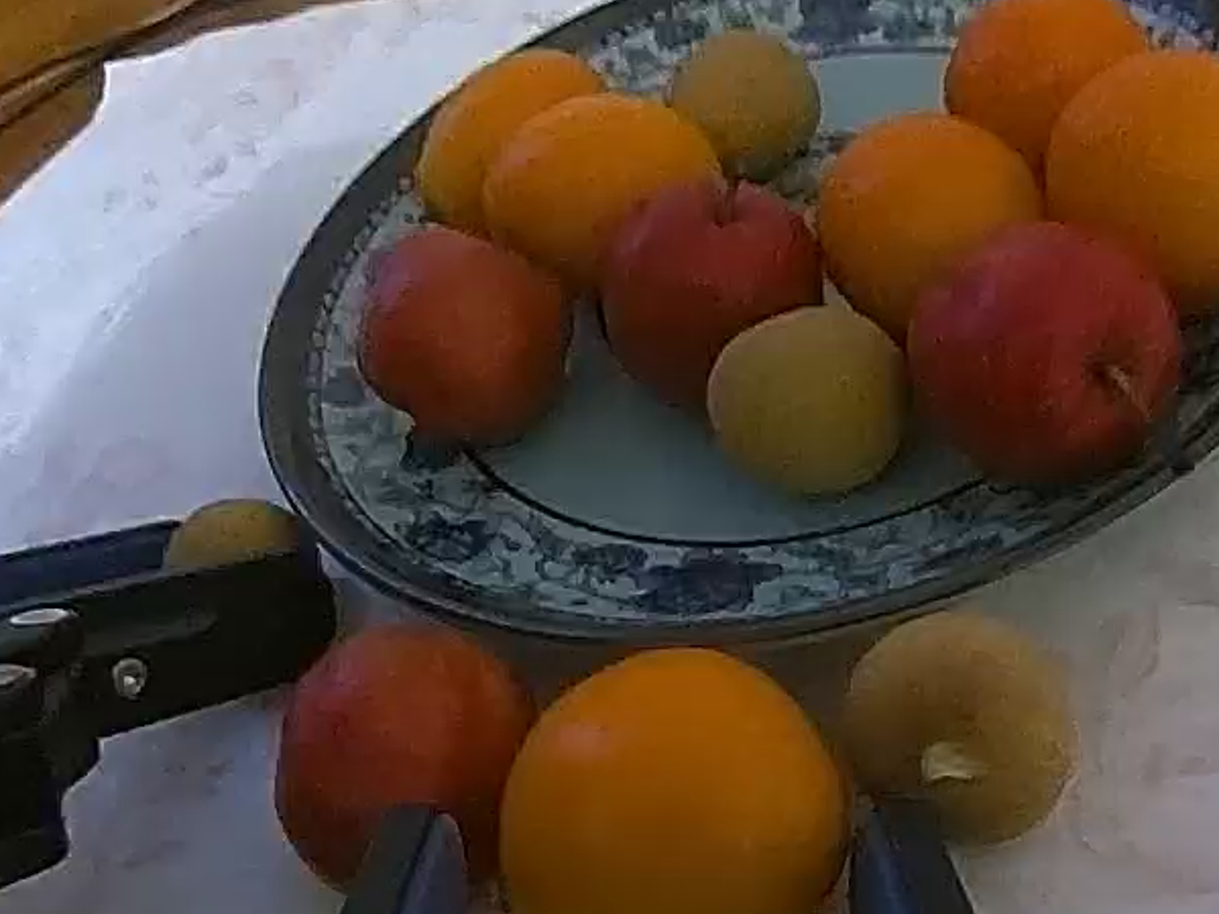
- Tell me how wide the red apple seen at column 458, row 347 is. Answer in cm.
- Something like 3 centimeters.
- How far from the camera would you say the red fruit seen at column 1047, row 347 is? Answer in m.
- It's roughly 0.13 meters from the lens.
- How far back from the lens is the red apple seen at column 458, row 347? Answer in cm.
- Maybe 17 centimeters.
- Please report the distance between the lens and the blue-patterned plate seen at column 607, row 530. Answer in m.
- 0.17 meters from the camera.
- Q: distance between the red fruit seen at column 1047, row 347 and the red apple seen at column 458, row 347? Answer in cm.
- I get 8 centimeters.
